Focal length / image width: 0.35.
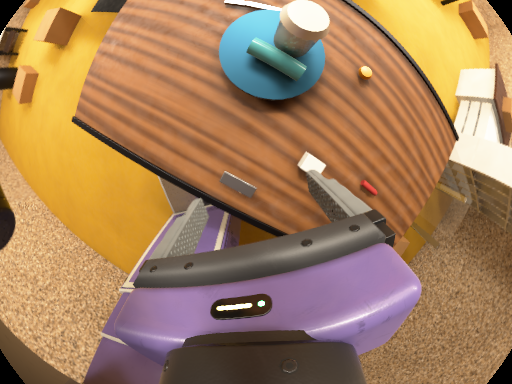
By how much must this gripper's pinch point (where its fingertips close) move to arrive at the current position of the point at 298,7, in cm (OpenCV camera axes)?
(7.6, -33.1, 0.9)

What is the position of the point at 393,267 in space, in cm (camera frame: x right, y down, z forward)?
(4.2, 2.3, 4.0)

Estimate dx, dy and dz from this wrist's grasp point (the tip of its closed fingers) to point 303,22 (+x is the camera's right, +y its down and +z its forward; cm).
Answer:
(8.3, -29.6, 2.2)

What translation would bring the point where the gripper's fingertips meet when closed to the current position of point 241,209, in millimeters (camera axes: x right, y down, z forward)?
(-42, 48, 340)

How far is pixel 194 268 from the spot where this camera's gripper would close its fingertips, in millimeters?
124

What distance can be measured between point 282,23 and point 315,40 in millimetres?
72

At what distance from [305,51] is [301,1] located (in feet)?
0.412

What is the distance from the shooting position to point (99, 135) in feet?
1.349

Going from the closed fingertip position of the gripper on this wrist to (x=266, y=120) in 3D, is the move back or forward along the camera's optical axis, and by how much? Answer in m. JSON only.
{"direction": "forward", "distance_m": 0.249}

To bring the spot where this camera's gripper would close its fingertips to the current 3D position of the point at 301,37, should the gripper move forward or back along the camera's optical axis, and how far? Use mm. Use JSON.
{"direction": "forward", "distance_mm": 47}

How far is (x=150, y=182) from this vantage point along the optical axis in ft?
4.503

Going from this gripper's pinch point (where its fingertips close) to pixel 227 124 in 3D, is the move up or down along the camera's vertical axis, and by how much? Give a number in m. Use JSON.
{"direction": "up", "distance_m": 0.176}

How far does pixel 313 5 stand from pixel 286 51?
13.2 cm

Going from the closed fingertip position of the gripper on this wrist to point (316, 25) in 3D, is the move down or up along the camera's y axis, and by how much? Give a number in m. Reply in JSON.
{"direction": "up", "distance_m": 0.296}

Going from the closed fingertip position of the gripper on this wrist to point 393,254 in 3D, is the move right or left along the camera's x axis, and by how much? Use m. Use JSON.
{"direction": "right", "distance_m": 0.046}

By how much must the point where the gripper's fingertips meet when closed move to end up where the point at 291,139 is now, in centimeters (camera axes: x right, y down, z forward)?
(9.4, -14.0, 26.8)

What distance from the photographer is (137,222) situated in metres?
1.521

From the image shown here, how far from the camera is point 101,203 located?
1440 mm

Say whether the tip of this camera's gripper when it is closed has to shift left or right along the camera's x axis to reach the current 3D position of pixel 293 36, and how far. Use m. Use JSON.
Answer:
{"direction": "right", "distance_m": 0.071}

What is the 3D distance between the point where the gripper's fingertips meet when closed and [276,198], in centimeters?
33.5
